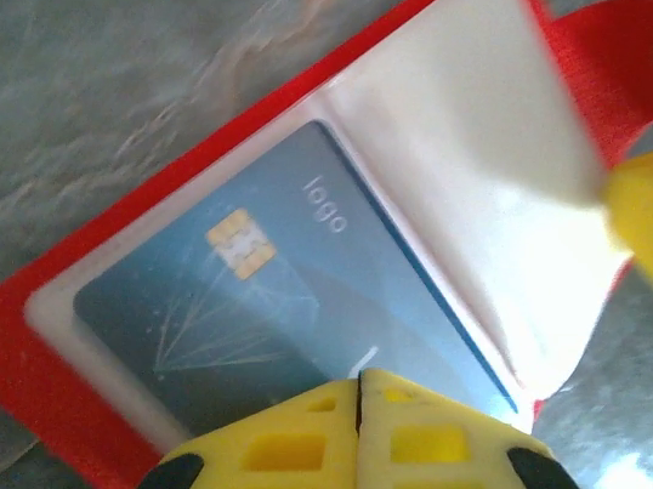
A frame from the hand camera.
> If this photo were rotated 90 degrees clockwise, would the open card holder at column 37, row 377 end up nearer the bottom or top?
top
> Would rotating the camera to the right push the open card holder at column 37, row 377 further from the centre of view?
yes
